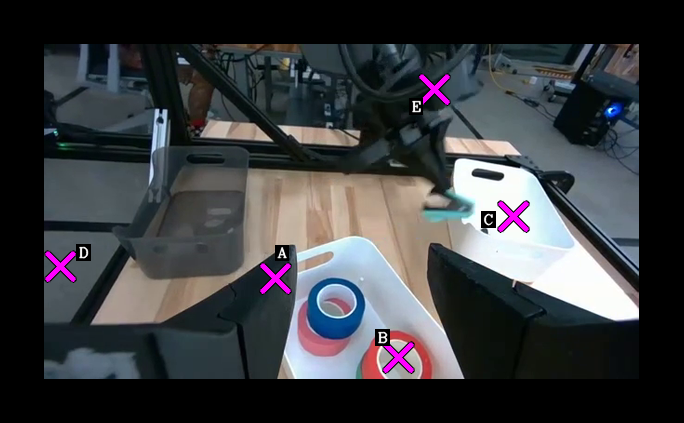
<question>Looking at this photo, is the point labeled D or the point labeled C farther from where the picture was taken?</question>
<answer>The point labeled C.</answer>
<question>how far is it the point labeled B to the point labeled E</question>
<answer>About 0.249 metres.</answer>
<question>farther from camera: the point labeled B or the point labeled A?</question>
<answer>The point labeled B.</answer>
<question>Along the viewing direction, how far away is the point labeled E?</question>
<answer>About 0.271 metres.</answer>
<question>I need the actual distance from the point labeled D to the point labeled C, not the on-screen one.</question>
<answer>About 0.674 metres.</answer>
